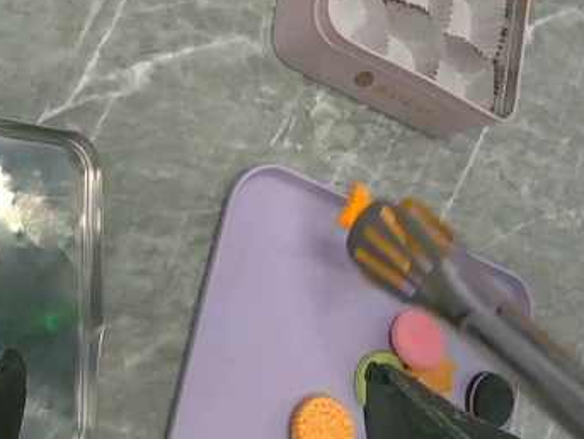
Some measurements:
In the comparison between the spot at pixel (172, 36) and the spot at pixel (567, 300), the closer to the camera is the spot at pixel (172, 36).
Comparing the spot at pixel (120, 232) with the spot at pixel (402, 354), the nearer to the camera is the spot at pixel (120, 232).
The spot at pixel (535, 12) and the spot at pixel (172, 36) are 37 cm apart.
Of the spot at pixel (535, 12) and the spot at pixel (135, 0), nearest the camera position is the spot at pixel (135, 0).
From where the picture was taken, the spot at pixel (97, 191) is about 37 cm away.
